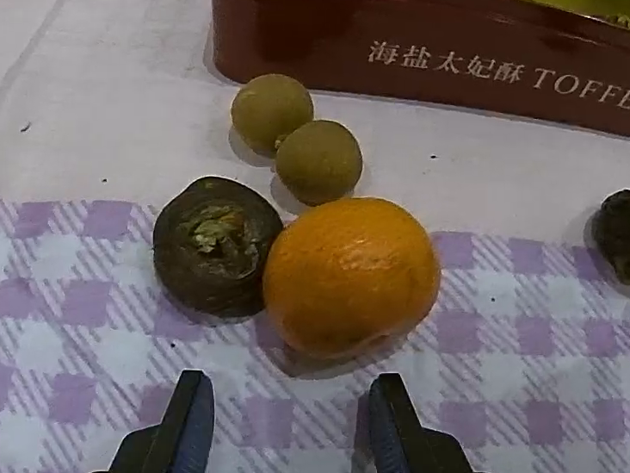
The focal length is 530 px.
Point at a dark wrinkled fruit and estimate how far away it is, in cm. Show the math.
Position in the image: (215, 234)
Endpoints: (198, 310), (228, 180)
Size in pixels = √((228 − 198)² + (310 − 180)²) = 133 px
Physical size ≈ 3.4 cm
Depth = focal length × physical size ÷ size in pixels = 530 × 3.4 ÷ 133 = 13.5 cm
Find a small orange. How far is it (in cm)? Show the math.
Position in the image: (354, 273)
Endpoints: (266, 305), (432, 245)
Size in pixels = √((432 − 266)² + (305 − 245)²) = 177 px
Physical size ≈ 3.9 cm
Depth = focal length × physical size ÷ size in pixels = 530 × 3.9 ÷ 177 = 11.7 cm
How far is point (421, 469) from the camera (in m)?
0.084
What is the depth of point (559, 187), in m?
0.172
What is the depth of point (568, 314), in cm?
14.8
